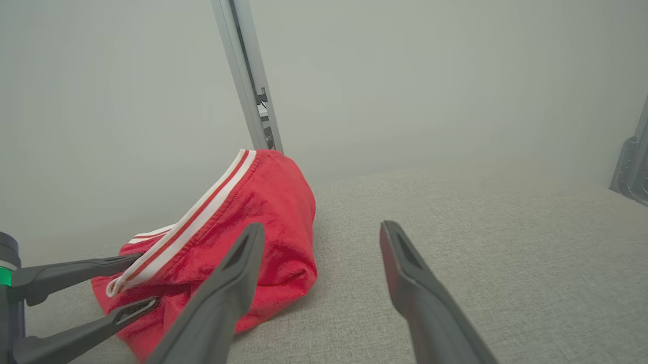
far object point [254, 86] vs point [46, 315] - point [254, 86]
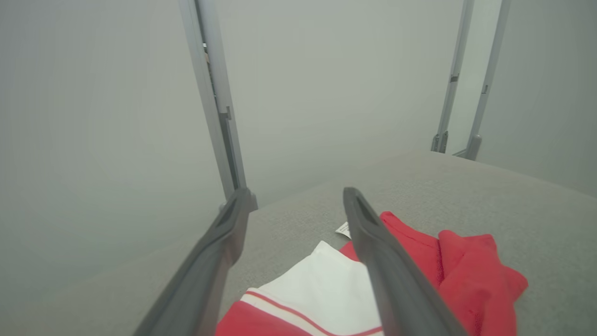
far object point [254, 242] vs point [230, 311] - point [254, 242]
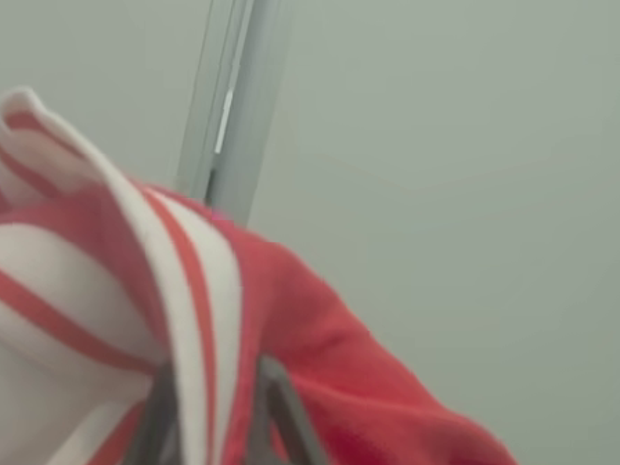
far object point [291, 40] vs point [505, 356] - point [505, 356]
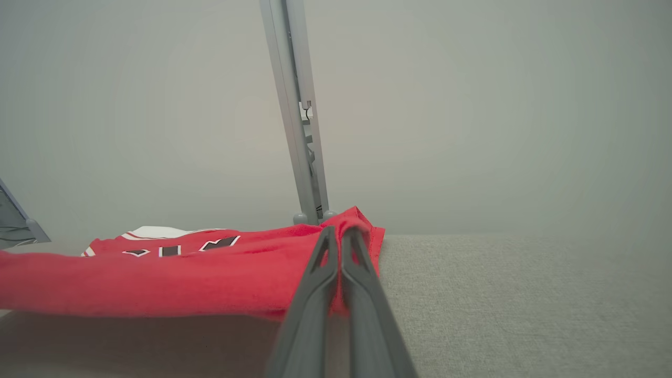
far object point [219, 147] vs point [457, 84] - point [219, 147]
